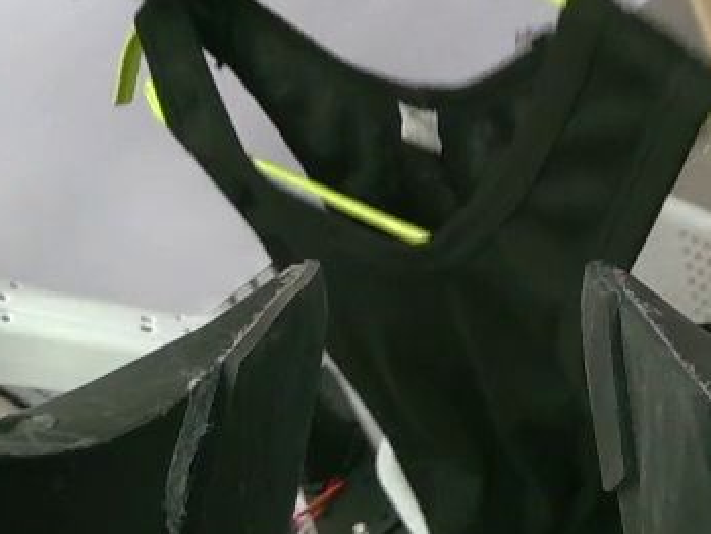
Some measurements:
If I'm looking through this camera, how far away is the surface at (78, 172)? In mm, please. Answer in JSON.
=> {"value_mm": 825}
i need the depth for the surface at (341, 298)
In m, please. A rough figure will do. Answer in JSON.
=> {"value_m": 0.36}
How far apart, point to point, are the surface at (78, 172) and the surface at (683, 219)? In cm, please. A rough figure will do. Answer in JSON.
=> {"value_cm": 59}
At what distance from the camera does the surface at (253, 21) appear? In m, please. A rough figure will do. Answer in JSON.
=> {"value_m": 0.35}
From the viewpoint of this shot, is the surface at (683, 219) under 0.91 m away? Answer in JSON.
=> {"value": true}
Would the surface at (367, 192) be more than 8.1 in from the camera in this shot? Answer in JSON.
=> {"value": true}
